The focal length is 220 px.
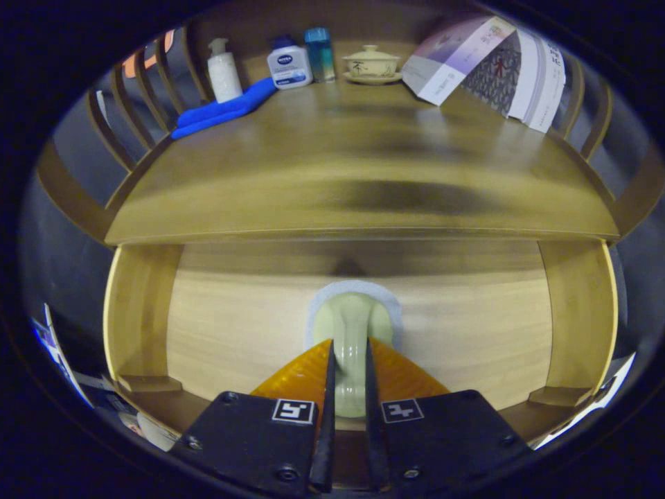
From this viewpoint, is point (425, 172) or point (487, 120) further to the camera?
point (487, 120)

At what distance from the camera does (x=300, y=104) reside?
0.210m

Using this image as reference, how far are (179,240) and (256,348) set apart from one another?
5.67 inches

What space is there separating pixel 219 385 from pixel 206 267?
167 millimetres

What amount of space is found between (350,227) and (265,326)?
0.530 feet

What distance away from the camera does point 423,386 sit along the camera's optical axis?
72 mm

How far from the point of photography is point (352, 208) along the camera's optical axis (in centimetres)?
11.8

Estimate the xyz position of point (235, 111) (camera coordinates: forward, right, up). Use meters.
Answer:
(0.206, -0.127, 0.197)

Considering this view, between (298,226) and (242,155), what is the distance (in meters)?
0.106

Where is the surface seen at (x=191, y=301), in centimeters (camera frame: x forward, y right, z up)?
(23.1, -17.9, -7.3)

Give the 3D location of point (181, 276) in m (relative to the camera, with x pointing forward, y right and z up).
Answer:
(0.249, -0.208, -0.041)

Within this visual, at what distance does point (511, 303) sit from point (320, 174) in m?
0.242

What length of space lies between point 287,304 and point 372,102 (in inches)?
10.55

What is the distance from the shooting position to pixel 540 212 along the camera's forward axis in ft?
0.326

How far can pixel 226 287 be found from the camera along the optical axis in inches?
9.23

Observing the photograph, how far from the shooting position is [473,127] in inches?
6.03

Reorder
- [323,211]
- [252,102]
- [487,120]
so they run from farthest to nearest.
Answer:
[252,102]
[487,120]
[323,211]

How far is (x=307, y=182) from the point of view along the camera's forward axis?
132 mm

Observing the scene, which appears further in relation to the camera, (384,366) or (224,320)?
(224,320)

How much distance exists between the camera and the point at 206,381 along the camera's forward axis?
0.181m

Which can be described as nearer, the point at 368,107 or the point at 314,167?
the point at 314,167

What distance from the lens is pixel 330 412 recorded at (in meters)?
0.061

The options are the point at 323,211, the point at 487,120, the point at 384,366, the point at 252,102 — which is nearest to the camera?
the point at 384,366
